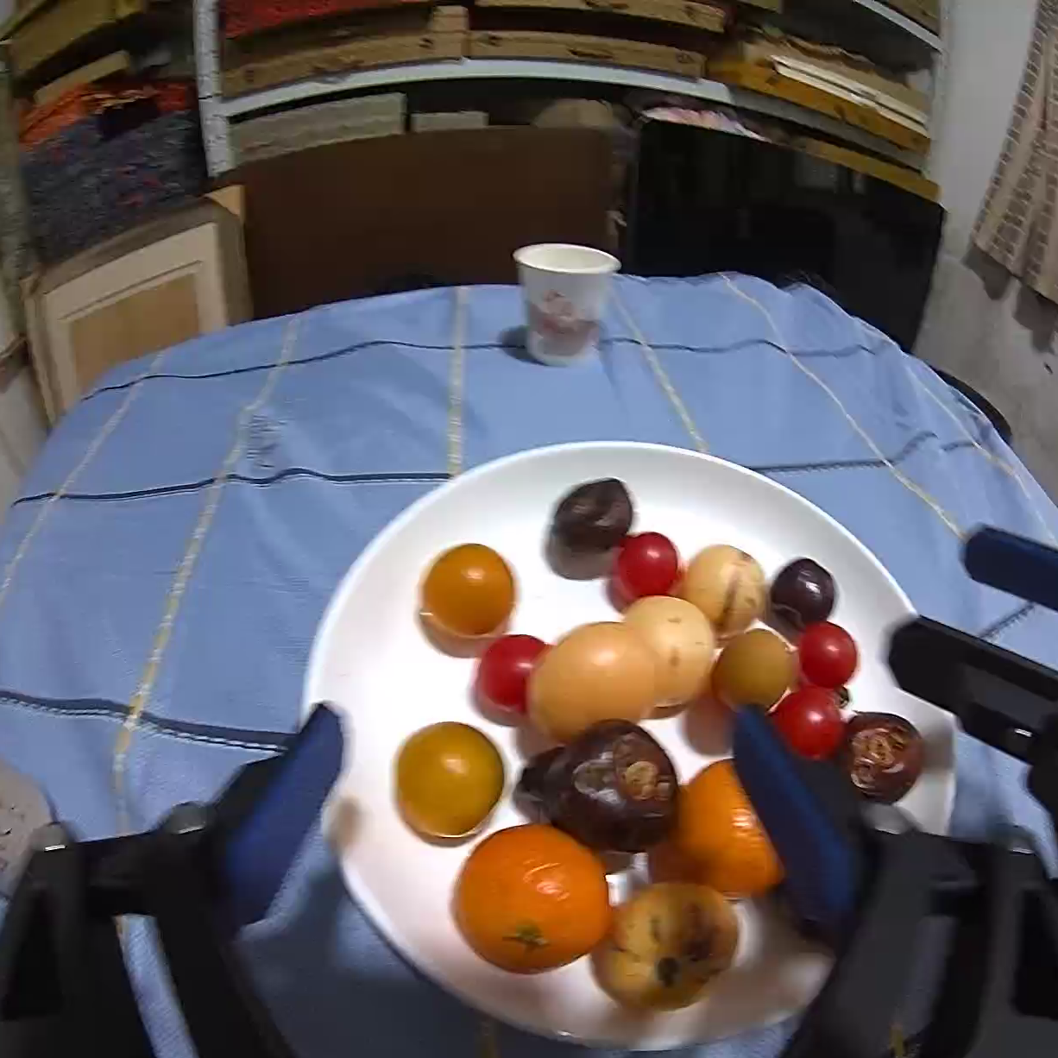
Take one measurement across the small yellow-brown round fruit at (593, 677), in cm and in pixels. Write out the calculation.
True size ≈ 4.1 cm
Edge pixels: (528, 695), (654, 661)
Apparent size = √((654 - 528)² + (695 - 661)²) = 131 px
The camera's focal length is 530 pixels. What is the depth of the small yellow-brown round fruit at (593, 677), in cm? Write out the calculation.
Distance from the camera = focal length · true size / apparent size = 530 · 4.1 / 131 = 16.6 cm
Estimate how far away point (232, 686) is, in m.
0.206
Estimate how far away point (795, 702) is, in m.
0.176
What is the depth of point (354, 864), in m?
0.135
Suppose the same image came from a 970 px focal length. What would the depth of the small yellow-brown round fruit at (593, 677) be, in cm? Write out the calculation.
Distance from the camera = focal length · true size / apparent size = 970 · 4.1 / 131 = 30.4 cm
